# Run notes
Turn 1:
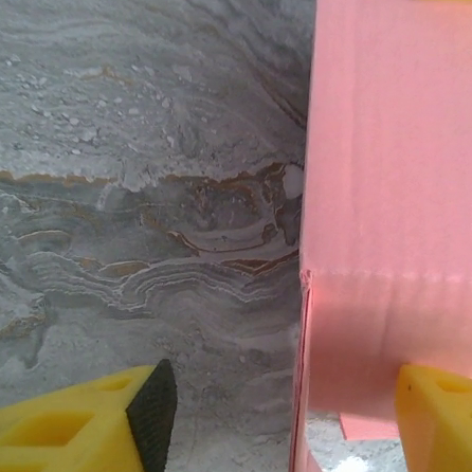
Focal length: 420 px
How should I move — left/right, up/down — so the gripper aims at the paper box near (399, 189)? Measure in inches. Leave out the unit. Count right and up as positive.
[+0.9, +1.7]
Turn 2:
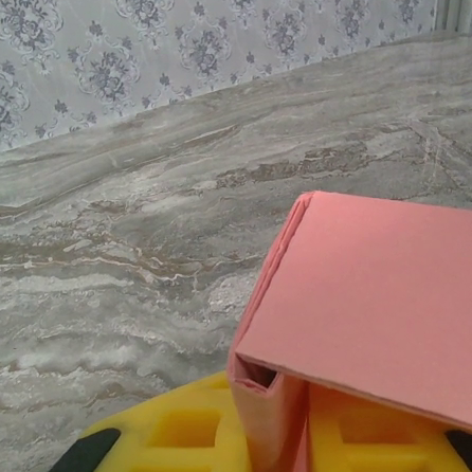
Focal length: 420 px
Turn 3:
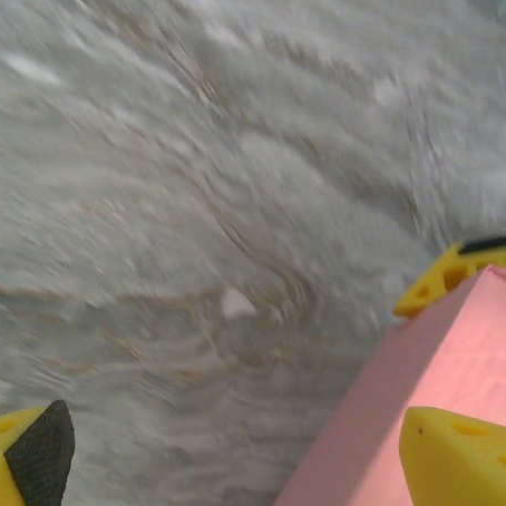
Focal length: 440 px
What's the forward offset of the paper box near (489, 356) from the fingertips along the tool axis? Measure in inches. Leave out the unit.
1.7
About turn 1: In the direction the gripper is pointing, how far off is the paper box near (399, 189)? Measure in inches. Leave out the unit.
0.4
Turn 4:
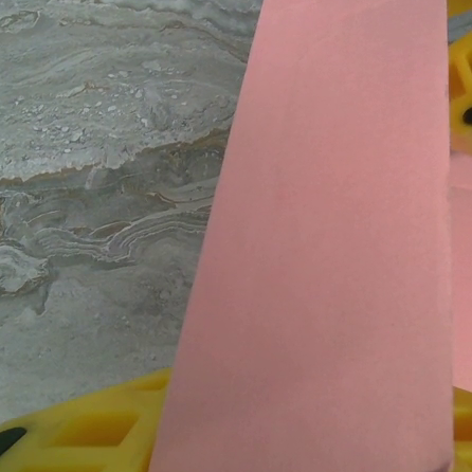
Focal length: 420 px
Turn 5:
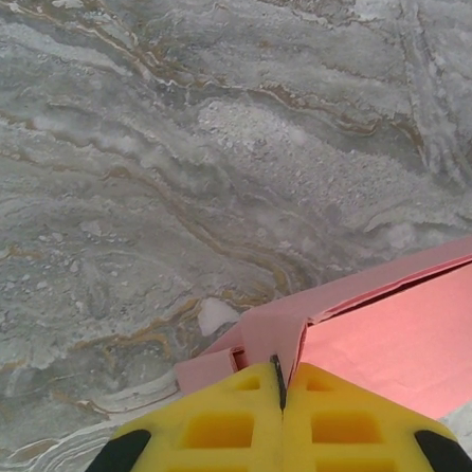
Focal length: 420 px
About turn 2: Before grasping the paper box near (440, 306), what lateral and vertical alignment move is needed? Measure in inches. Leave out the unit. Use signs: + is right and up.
[+0.9, +1.4]
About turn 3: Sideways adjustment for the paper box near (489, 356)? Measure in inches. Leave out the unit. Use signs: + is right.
+3.2
